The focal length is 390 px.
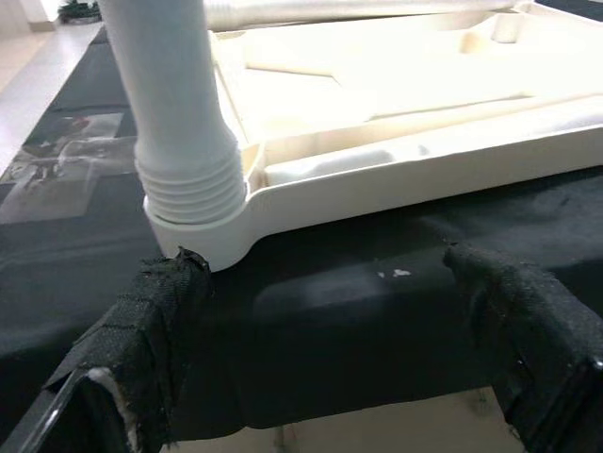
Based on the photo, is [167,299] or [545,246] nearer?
[167,299]

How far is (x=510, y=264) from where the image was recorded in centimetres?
8.3

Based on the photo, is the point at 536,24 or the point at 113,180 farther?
the point at 536,24

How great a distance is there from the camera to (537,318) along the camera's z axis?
69 mm

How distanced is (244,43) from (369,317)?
0.962 feet

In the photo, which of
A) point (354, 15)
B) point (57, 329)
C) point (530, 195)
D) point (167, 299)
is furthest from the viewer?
point (354, 15)

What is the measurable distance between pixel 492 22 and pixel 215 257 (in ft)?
1.28

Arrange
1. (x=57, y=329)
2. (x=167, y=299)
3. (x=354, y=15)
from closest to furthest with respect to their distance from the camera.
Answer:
(x=167, y=299) → (x=57, y=329) → (x=354, y=15)

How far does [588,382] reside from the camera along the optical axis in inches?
2.49

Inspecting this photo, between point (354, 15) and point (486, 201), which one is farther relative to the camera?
point (354, 15)

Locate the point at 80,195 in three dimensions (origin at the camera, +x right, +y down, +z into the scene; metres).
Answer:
(-0.143, -0.022, 0.248)

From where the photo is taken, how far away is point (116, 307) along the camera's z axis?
0.237 feet

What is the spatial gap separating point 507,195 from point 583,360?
0.19 m

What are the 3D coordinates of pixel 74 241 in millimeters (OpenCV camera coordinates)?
(-127, 6, 215)

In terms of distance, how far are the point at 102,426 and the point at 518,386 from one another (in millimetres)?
74

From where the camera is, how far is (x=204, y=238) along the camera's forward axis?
0.18 meters

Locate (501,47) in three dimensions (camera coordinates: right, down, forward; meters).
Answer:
(0.195, -0.178, 0.372)

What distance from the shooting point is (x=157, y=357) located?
7.2 centimetres

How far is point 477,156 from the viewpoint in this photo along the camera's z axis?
211mm

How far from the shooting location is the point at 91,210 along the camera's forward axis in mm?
236

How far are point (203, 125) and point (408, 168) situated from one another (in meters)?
0.11

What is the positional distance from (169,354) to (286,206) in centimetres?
12.5

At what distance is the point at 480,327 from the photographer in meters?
0.09
